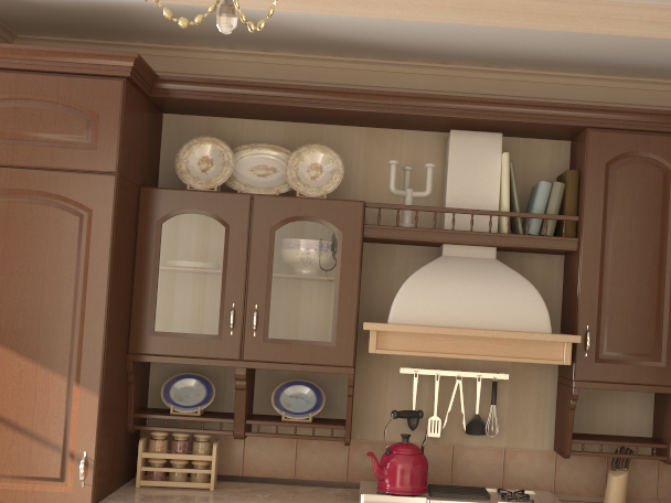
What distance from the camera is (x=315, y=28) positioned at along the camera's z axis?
347cm

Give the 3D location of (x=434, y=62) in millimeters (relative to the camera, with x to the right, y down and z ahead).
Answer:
(384, -734, 3802)

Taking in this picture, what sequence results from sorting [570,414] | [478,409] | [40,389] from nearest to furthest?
[40,389], [570,414], [478,409]

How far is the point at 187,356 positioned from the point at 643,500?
72.2 inches

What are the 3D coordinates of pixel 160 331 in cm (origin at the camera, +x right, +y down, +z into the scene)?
(-62, 29, 354)

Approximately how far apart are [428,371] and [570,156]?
1014 millimetres

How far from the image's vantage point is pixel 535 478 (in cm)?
374

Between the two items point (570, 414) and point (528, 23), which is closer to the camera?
point (528, 23)

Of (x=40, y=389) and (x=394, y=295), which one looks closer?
(x=40, y=389)

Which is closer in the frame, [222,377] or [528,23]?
[528,23]

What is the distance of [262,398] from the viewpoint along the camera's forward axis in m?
3.80

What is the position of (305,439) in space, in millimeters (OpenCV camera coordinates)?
(-116, 728, 3781)

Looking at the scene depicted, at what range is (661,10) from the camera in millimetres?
3242

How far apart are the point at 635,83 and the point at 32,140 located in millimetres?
2249

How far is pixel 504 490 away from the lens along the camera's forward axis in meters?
3.54

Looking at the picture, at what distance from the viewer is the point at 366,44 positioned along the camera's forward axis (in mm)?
3630

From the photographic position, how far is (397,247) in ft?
12.5

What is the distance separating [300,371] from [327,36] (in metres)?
1.21

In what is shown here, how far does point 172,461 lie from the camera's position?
3.60 m

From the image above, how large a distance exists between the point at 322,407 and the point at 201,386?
464 mm

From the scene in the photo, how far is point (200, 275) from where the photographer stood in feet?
11.6

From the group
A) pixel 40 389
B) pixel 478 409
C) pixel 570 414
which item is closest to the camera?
pixel 40 389

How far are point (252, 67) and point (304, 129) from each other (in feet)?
1.03
